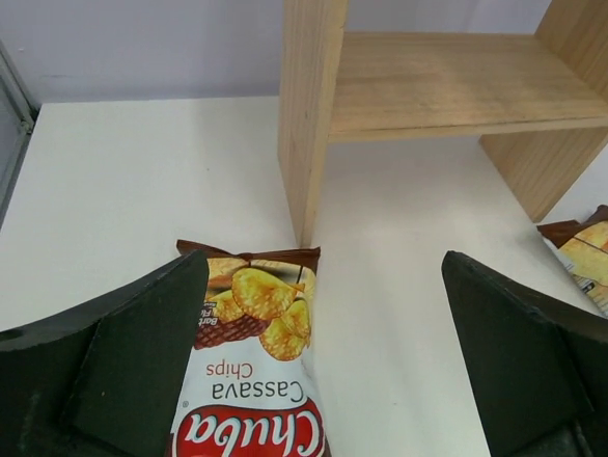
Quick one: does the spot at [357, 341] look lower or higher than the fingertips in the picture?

Lower.

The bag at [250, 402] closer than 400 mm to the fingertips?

Yep.

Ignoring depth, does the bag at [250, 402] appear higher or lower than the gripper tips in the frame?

Lower.

